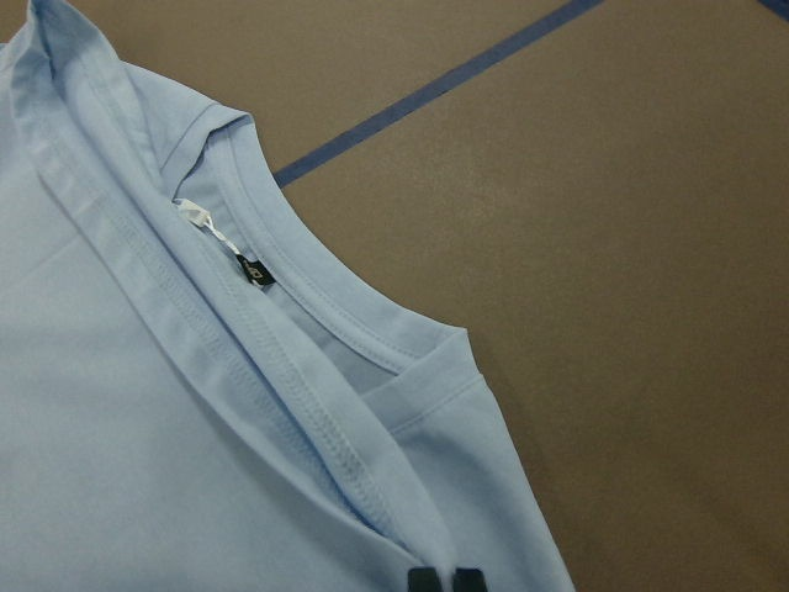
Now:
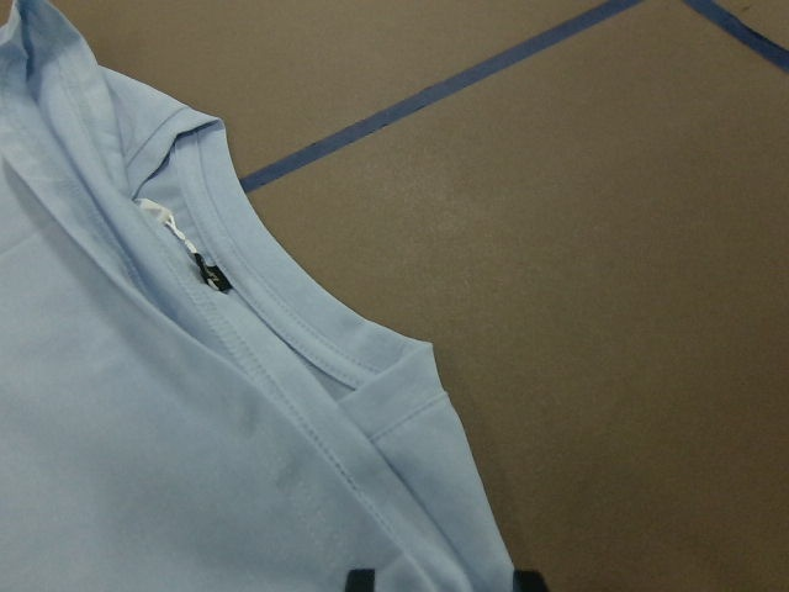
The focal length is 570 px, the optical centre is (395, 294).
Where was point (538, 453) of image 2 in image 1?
[571, 428]
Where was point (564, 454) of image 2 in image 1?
[595, 429]
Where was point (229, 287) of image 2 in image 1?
[273, 282]
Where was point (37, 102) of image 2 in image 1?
[66, 103]
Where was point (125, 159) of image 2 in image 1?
[158, 158]
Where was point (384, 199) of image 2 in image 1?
[413, 187]
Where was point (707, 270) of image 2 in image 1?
[729, 248]
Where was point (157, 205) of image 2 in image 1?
[196, 206]
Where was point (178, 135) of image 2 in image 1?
[210, 132]
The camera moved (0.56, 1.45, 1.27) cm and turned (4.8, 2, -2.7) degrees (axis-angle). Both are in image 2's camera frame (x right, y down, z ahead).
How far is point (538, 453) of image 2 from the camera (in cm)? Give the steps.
Same point in image 1: (571, 428)
Lens distortion: small
With the camera's turn undone = (571, 428) rotated by (-4.8, -2, 2.7) degrees = (546, 486)
Shift in y = 486 - 453 = 33 px
Pixels from centre = 486 - 294 = 192 px
Depth = (focal length × move down - pixels from centre × move ahead) / shift = (570 × 1.45 - 192 × 1.27) / 33 = (826.5 - 243.84) / 33 = 582.66 / 33 = 17.7 cm
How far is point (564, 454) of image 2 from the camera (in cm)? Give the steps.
Same point in image 1: (595, 429)
Lens distortion: small
With the camera's turn undone = (595, 429) rotated by (-4.8, -2, 2.7) degrees = (570, 488)
Shift in y = 488 - 454 = 34 px
Pixels from centre = 488 - 294 = 194 px
Depth = (focal length × move down - pixels from centre × move ahead) / shift = (570 × 1.45 - 194 × 1.27) / 34 = (826.5 - 246.38) / 34 = 580.12 / 34 = 17.1 cm
